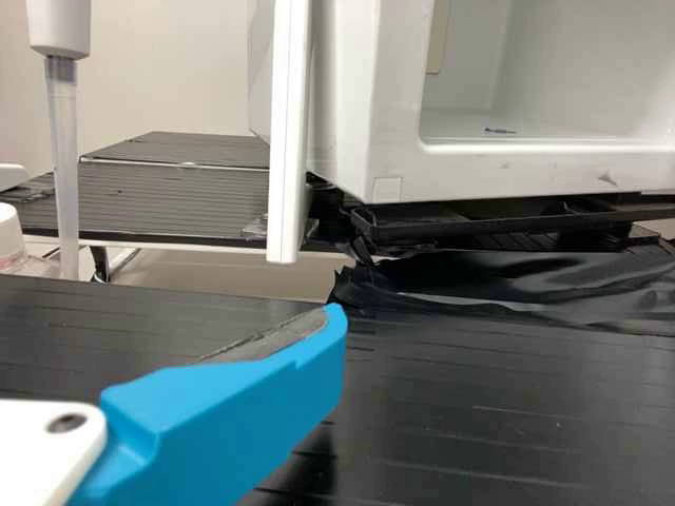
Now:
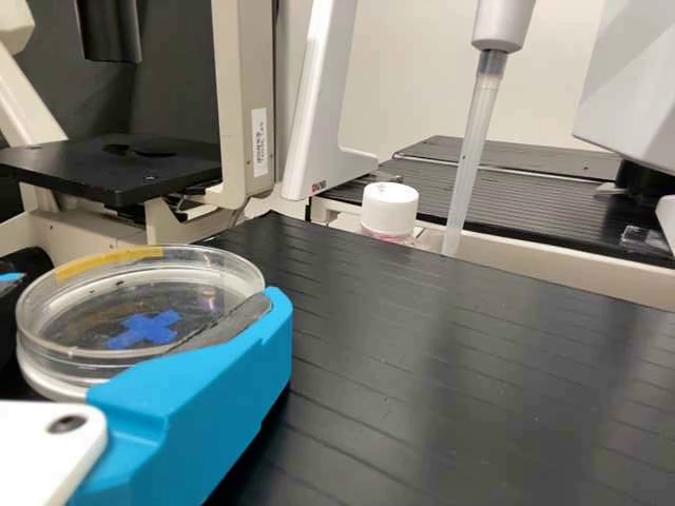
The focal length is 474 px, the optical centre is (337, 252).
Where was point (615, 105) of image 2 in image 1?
[259, 102]
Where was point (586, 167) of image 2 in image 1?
hidden
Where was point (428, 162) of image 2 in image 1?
[114, 164]
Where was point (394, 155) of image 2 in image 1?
[81, 158]
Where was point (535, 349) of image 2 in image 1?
[65, 375]
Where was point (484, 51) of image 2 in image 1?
[48, 57]
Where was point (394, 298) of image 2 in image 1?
out of view
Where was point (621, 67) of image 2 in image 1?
[258, 66]
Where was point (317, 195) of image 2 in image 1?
out of view
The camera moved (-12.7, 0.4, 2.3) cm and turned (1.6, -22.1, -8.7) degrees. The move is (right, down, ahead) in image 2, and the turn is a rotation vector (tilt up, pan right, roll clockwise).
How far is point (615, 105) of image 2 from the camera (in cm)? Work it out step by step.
Same point in image 1: (259, 102)
Lens distortion: small
Corrected for the turn = (259, 102) rotated by (-1.6, 22.1, 8.7) degrees = (467, 118)
Parallax in x = 467 - 615 = -148 px
Pixels from centre = 467 - 337 = 130 px
Depth = (focal length * move right - pixels from centre * move ahead) / parallax = (474 * (-12.7) - 130 * 2.3) / (-148) = (-6019.8 - 299) / (-148) = -6318.8 / (-148) = 42.7 cm
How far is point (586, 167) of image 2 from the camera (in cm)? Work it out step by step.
Same point in image 1: hidden, so can't triangulate
Depth by eye ≈ 59.8 cm
